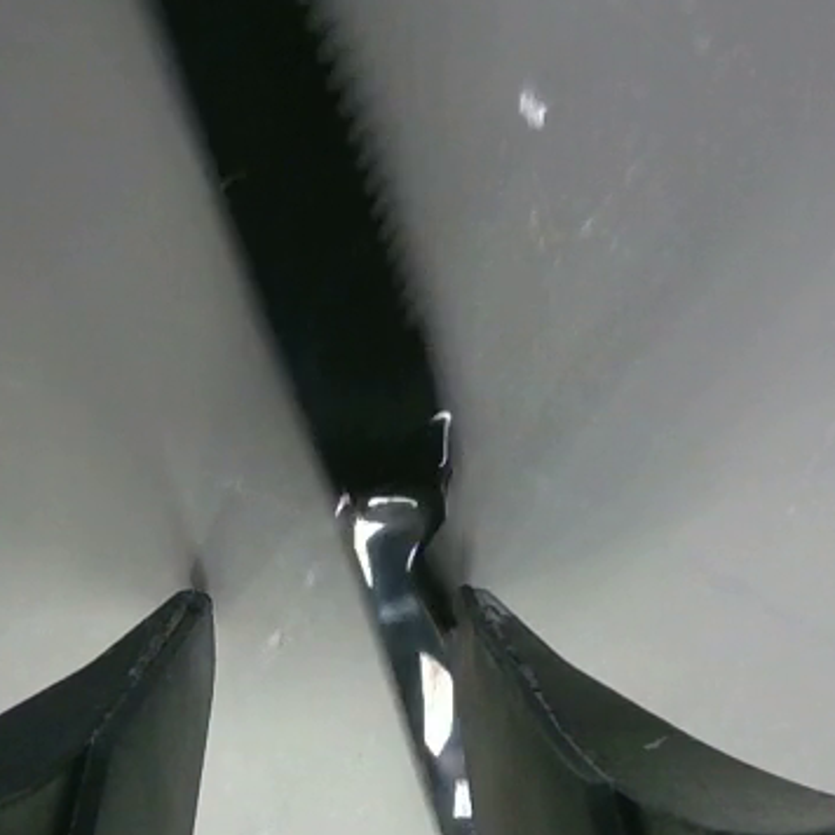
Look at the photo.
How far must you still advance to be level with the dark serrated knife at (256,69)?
Around 1.7 cm to go.
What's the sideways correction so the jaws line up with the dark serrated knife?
Estimate: 0.8 cm to the left.
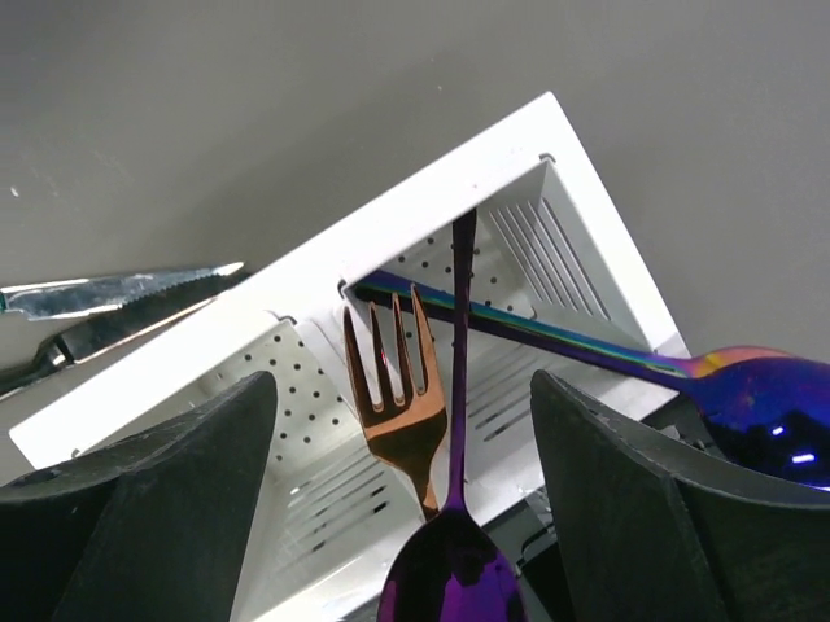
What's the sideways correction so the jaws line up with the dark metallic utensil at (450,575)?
Estimate: 1.2 cm to the right.
